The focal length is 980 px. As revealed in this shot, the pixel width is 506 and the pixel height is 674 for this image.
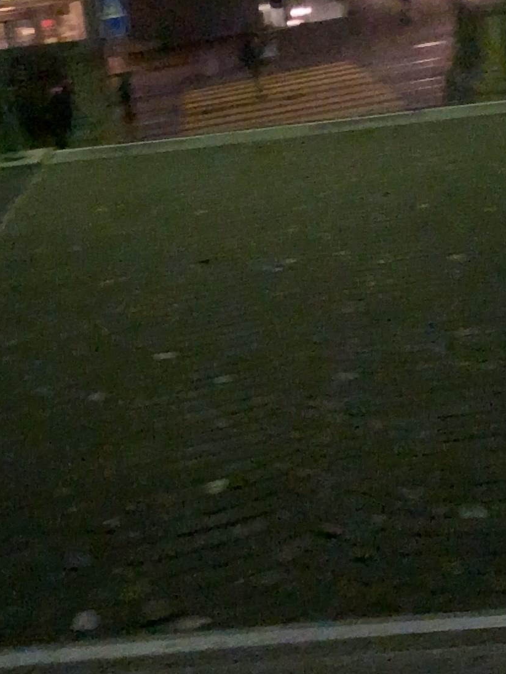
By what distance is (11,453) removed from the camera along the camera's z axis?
392cm

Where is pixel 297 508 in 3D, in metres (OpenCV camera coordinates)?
(0.15, 0.58, 3.33)

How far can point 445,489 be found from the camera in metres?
3.37

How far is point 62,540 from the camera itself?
10.7 ft

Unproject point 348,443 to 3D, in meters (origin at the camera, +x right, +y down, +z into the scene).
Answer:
(0.36, 0.41, 3.74)

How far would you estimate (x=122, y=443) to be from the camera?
12.8ft

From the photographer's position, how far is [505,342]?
452 centimetres

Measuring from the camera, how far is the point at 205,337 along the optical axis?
491 centimetres

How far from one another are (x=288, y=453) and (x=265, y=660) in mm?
1466

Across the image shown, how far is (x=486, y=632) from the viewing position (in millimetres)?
2329

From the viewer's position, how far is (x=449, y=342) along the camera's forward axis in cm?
458

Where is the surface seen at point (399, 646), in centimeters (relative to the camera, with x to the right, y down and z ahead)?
(35, 74, 233)

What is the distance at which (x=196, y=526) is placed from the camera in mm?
3270
